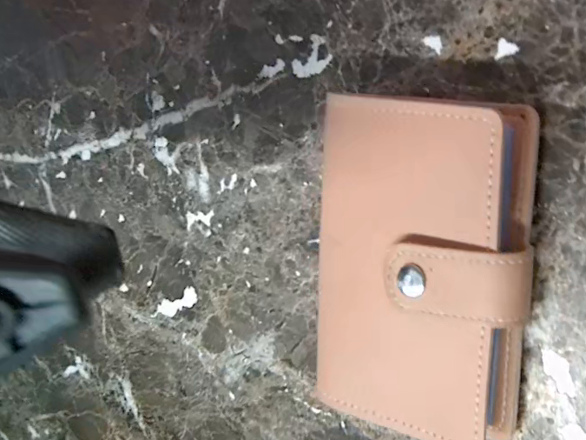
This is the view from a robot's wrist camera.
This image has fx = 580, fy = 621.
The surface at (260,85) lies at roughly 10.2 in from the camera.
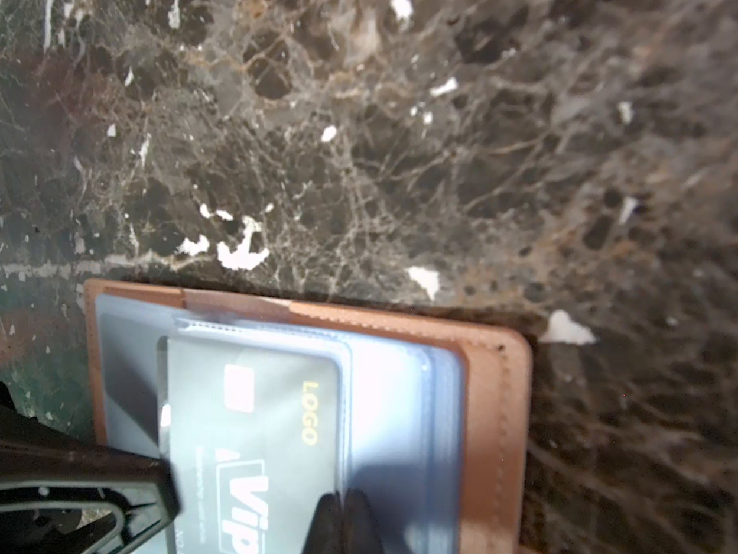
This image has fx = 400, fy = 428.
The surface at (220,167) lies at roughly 4.6 in from the camera.
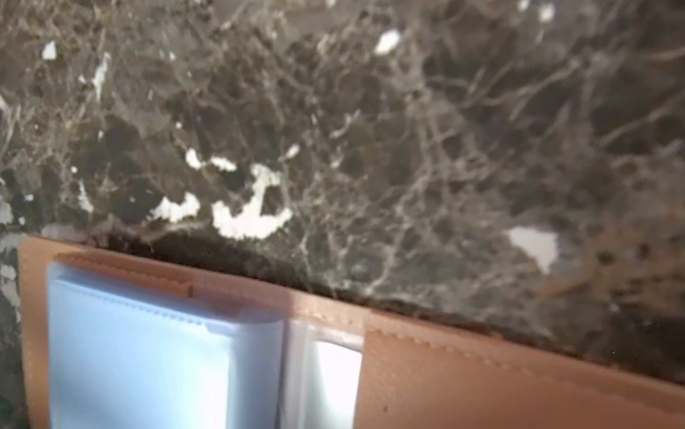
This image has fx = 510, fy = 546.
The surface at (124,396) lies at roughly 4.1 in from the camera.
